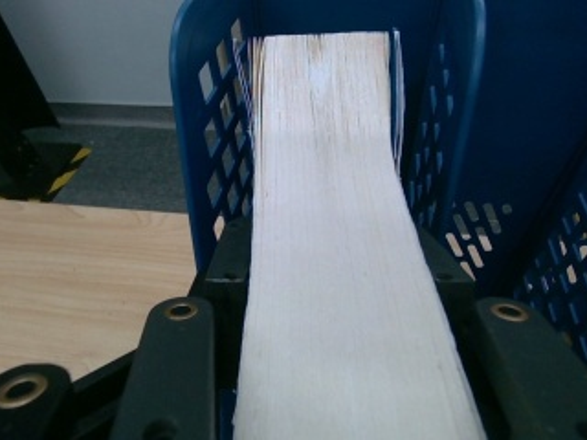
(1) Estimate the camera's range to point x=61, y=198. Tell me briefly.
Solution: Roughly 1.337m from the viewpoint.
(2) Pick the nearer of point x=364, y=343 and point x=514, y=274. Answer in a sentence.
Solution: Point x=364, y=343 is nearer the lens.
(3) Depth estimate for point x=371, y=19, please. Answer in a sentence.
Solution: It's roughly 0.175m from the lens.
